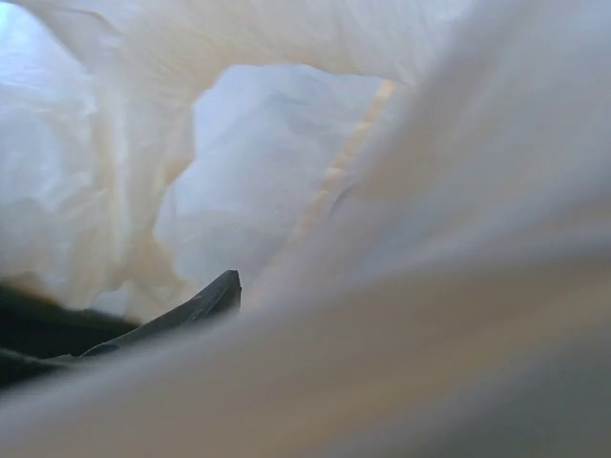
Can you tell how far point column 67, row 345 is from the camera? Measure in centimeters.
13.9 centimeters
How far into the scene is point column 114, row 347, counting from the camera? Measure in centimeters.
7.7 centimeters
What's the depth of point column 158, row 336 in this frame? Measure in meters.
0.084 meters
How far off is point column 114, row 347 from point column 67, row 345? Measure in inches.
3.2 inches
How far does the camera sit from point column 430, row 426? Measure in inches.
2.1 inches
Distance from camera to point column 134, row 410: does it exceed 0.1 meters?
No
